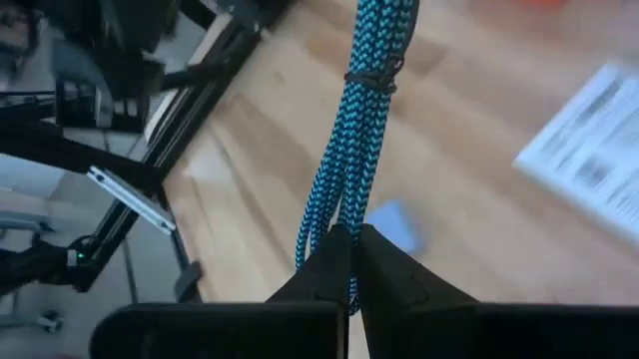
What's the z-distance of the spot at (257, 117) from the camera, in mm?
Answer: 443 mm
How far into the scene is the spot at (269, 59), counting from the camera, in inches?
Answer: 18.2 in
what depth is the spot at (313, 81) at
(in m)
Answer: 0.395 m
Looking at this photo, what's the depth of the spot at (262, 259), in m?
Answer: 0.364 m
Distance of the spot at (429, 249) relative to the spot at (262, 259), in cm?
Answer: 18.9 cm
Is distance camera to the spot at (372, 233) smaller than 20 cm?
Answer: Yep
